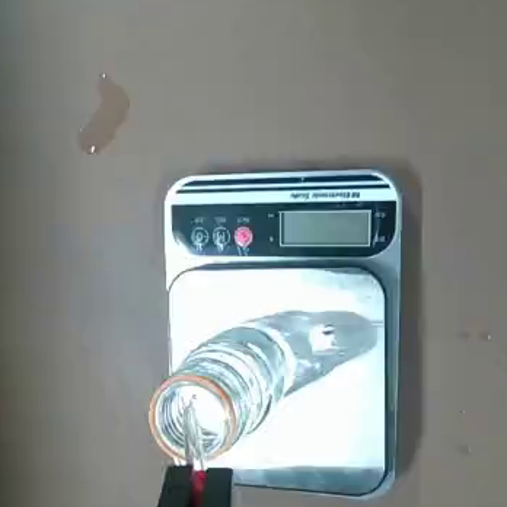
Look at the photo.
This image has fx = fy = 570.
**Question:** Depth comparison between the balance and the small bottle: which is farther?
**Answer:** The balance.

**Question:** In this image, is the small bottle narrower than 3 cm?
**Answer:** No.

